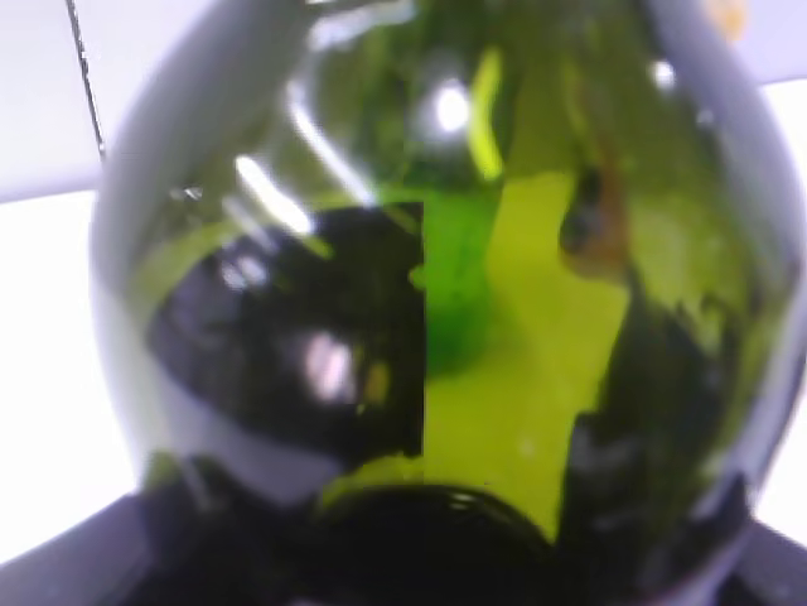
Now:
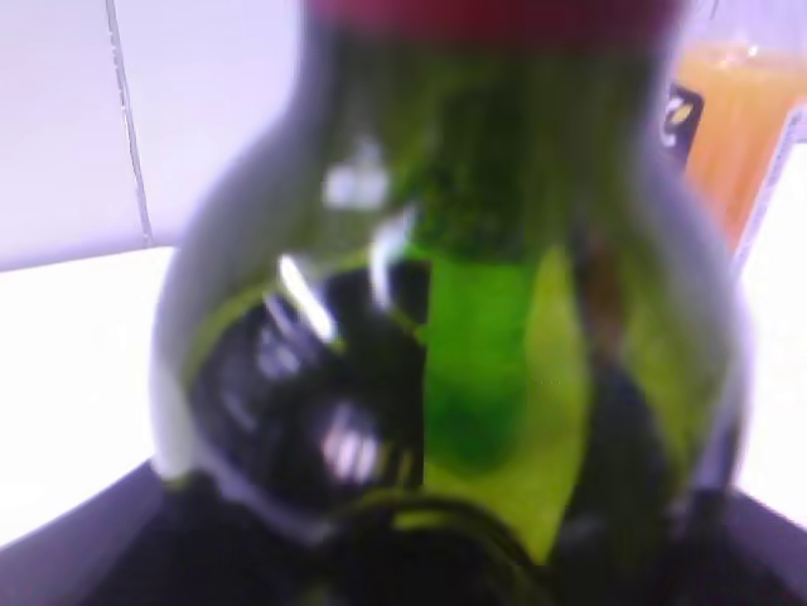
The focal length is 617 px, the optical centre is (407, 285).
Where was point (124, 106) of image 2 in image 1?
[79, 50]
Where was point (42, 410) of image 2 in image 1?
[10, 346]
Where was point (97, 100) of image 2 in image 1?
[52, 43]
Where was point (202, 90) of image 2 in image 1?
[158, 33]
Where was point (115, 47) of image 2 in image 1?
out of view
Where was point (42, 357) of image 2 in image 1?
[8, 297]
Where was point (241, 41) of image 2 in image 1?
out of view
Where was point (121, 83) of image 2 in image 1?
[76, 26]
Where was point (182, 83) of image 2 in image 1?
[137, 26]
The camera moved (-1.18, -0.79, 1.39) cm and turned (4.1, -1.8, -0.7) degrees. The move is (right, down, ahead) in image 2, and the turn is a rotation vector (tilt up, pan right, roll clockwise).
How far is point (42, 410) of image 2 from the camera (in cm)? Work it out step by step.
Same point in image 1: (10, 346)
Lens distortion: small
With the camera's turn undone = (10, 346) rotated by (-4.1, 1.8, 0.7) degrees = (32, 385)
Parallax in y = 385 - 410 = -25 px
Pixels from centre = 385 - 285 = 100 px
Depth = (focal length * move down - pixels from centre * move ahead) / parallax = (617 * (-0.79) - 100 * 1.39) / (-25) = (-487.43 - 139) / (-25) = -626.43 / (-25) = 25.1 cm
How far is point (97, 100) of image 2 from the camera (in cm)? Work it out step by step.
Same point in image 1: (52, 43)
Lens distortion: small
With the camera's turn undone = (52, 43) rotated by (-4.1, 1.8, 0.7) degrees = (88, 92)
Parallax in x = 88 - 97 = -9 px, too small to triangulate
Estimated depth ~ 34.6 cm
